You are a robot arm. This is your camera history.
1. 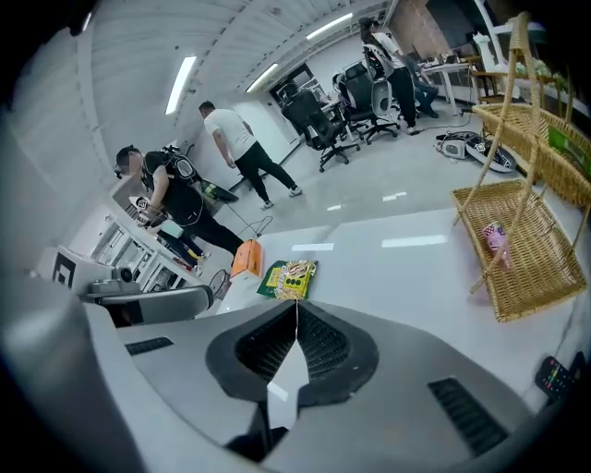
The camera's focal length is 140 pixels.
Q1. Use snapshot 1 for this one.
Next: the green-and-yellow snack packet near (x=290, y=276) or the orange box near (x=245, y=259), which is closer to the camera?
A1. the green-and-yellow snack packet

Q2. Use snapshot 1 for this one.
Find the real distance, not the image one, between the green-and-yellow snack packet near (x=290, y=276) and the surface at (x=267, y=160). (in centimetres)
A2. 161.6 cm

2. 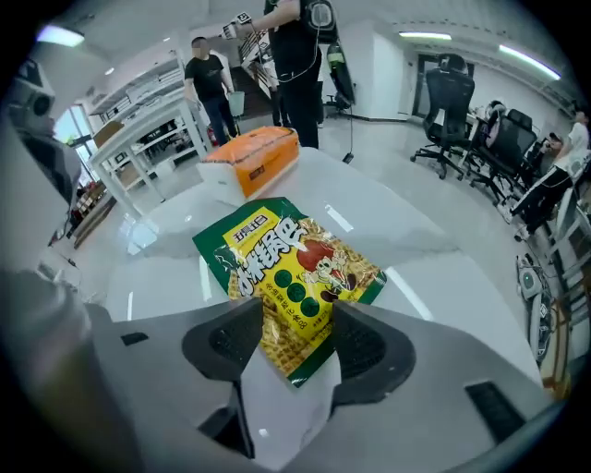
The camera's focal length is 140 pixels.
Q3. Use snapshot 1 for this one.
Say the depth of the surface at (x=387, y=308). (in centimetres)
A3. 20.4 cm

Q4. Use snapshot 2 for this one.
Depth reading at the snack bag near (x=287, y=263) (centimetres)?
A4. 12.4 cm

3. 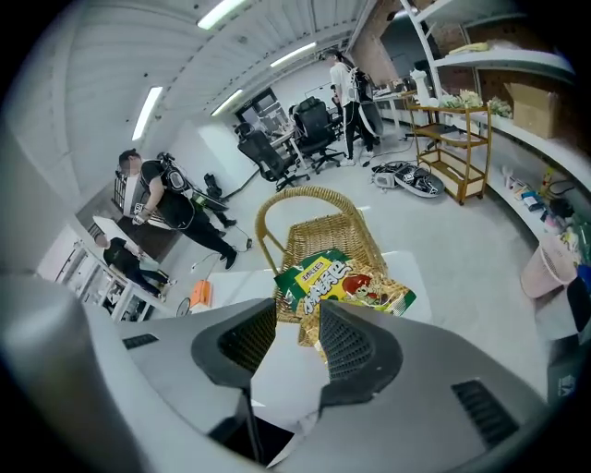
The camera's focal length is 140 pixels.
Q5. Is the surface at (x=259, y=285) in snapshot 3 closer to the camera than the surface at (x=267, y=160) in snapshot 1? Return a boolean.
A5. true

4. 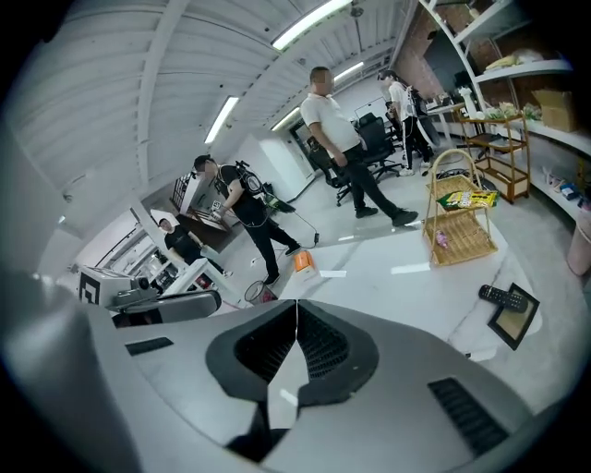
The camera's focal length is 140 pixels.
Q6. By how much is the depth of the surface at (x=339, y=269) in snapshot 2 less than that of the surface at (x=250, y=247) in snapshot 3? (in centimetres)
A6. 152.2 cm

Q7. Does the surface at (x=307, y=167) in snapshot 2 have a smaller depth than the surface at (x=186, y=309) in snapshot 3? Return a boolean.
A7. true

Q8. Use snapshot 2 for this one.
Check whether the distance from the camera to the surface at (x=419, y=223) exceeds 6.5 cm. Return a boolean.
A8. true

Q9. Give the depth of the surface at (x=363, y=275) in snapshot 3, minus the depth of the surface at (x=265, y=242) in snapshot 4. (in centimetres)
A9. -138.2 cm

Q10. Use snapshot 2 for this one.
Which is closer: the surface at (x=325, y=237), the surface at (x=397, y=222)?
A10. the surface at (x=325, y=237)

